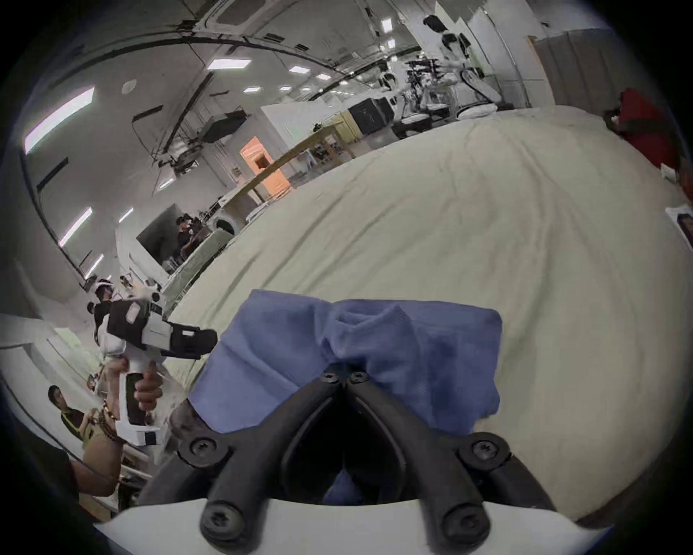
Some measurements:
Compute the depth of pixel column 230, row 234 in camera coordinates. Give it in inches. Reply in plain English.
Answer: Pixel column 230, row 234 is at a depth of 79.8 in.
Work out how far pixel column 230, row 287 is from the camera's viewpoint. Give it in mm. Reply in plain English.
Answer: The distance from the camera to pixel column 230, row 287 is 455 mm.
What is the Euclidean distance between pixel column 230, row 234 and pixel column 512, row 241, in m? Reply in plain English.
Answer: In the real scene, pixel column 230, row 234 and pixel column 512, row 241 are separated by 2.421 m, point to point.
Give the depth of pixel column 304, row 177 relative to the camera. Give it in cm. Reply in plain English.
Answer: The camera is separated from pixel column 304, row 177 by 593.8 cm.
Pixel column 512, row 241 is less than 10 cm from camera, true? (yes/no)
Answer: no
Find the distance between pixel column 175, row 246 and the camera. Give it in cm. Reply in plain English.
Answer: Along the camera's viewing axis, pixel column 175, row 246 is 519.0 cm out.
